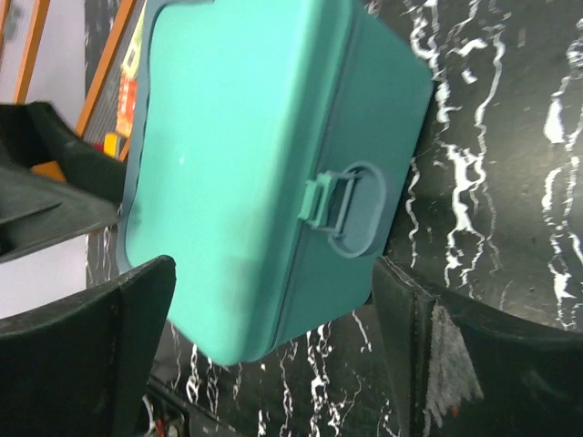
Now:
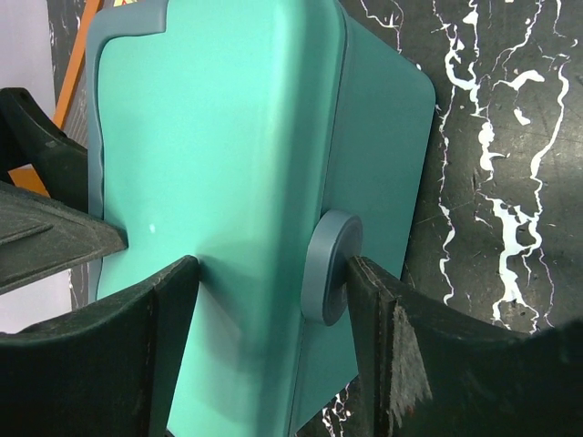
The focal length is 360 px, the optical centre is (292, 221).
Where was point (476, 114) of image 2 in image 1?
[435, 77]
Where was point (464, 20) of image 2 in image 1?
[425, 3]
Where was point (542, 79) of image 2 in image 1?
[483, 46]
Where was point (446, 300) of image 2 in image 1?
[412, 235]
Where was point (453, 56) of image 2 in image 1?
[418, 33]
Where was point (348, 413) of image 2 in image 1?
[330, 349]
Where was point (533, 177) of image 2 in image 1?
[478, 124]
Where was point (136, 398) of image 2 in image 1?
on the gripper
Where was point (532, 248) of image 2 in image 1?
[478, 183]
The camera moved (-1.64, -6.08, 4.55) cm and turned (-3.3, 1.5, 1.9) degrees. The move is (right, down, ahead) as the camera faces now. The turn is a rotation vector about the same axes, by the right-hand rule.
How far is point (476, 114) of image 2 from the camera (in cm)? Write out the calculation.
Same point in image 1: (435, 77)
Lens distortion: small
With the camera's turn undone = (435, 77) rotated by (3.3, -1.5, -1.9) degrees = (422, 49)
Parallax in y = 49 - 114 = -65 px
Pixels from centre = 49 - 221 = -172 px
Depth = (focal length * move down - pixels from centre * move ahead) / parallax = (360 * (-6.08) - (-172) * 4.55) / (-65) = (-2188.8 - (-782.6)) / (-65) = -1406.2 / (-65) = 21.6 cm
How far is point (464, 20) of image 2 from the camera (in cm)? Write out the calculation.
Same point in image 1: (425, 3)
Lens distortion: small
With the camera's turn undone = (425, 3) rotated by (3.3, -1.5, -1.9) degrees = (411, -29)
Parallax in x = 411 - 464 = -53 px
Pixels from centre = 411 - 292 = 119 px
Depth = (focal length * move right - pixels from centre * move ahead) / parallax = (360 * (-1.64) - 119 * 4.55) / (-53) = (-590.4 - 541.45) / (-53) = -1131.85 / (-53) = 21.4 cm
